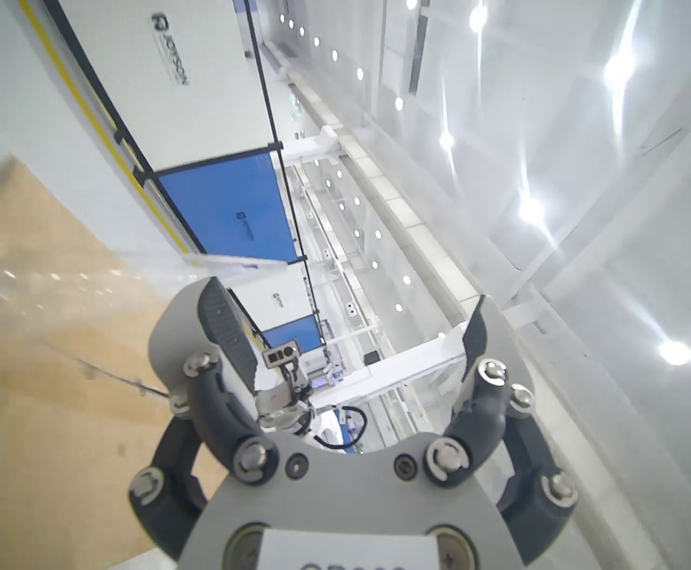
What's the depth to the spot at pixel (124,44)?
55.2 in from the camera.

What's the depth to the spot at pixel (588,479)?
137.6 in from the camera.

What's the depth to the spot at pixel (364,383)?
191.6 in from the camera.

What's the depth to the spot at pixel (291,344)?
18.4 in from the camera.

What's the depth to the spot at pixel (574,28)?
99.1 in from the camera.

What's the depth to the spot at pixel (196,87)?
67.4 in from the camera.

